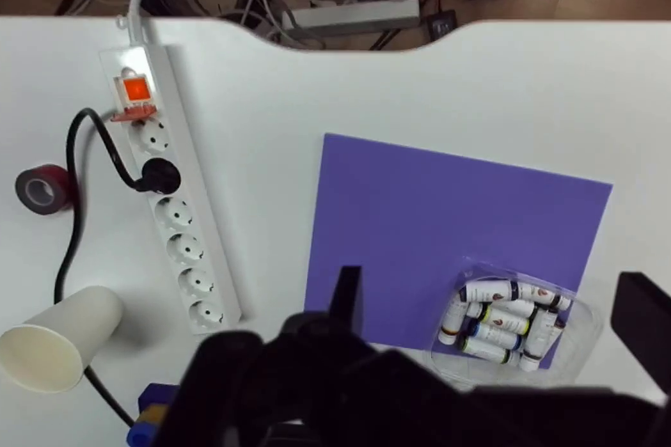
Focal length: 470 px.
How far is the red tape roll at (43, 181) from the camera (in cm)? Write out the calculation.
Physical span ≈ 5.4 cm
Opposite edges: (42, 165), (42, 214)
Span in pixels = 214 − 165 = 49 px
Distance = focal length × physical span / span in pixels = 470 × 5.4 / 49 = 51.8 cm
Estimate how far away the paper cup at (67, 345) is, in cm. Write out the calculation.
Physical span ≈ 7.9 cm
Opposite edges: (47, 309), (83, 372)
Span in pixels = √((83 − 47)² + (372 − 309)²) = 73 px
Distance = focal length × physical span / span in pixels = 470 × 7.9 / 73 = 50.9 cm
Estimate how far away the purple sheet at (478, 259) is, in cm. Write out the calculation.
Physical span ≈ 32.5 cm
Opposite edges: (313, 230), (581, 278)
Span in pixels = √((581 − 313)² + (278 − 230)²) = 272 px
Distance = focal length × physical span / span in pixels = 470 × 32.5 / 272 = 56.2 cm
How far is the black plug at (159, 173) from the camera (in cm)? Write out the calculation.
Physical span ≈ 3.5 cm
Opposite edges: (157, 192), (161, 159)
Span in pixels = √((161 − 157)² + (192 − 159)²) = 33 px
Distance = focal length × physical span / span in pixels = 470 × 3.5 / 33 = 49.8 cm
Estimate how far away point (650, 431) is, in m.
0.076
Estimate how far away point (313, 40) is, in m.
1.151
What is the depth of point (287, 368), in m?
0.111
